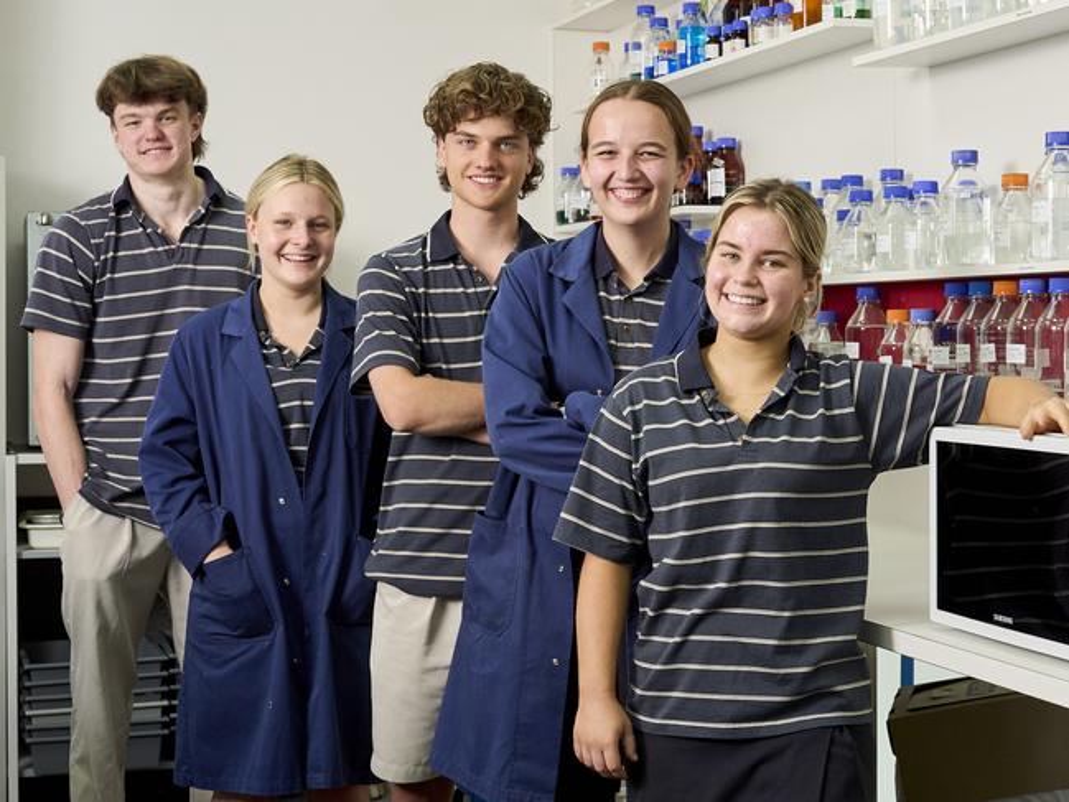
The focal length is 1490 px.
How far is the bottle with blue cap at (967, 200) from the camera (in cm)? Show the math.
Edge pixels: (963, 149), (963, 265)
True size ≈ 22.4 cm
Size in pixels = 265 - 149 = 116 px
Depth = focal length × true size / size in pixels = 1490 × 22.4 / 116 = 287.7 cm
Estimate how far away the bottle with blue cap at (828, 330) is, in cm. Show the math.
Edge pixels: (826, 310), (826, 355)
True size ≈ 9.8 cm
Size in pixels = 355 - 310 = 45 px
Depth = focal length × true size / size in pixels = 1490 × 9.8 / 45 = 324.5 cm
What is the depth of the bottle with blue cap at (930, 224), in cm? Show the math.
Edge pixels: (929, 179), (932, 269)
True size ≈ 17.6 cm
Size in pixels = √((932 - 929)² + (269 - 179)²) = 90 px
Depth = focal length × true size / size in pixels = 1490 × 17.6 / 90 = 291.4 cm
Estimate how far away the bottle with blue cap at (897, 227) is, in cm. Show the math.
Edge pixels: (895, 184), (894, 271)
True size ≈ 17.3 cm
Size in pixels = √((895 - 894)² + (271 - 184)²) = 87 px
Depth = focal length × true size / size in pixels = 1490 × 17.3 / 87 = 296.3 cm
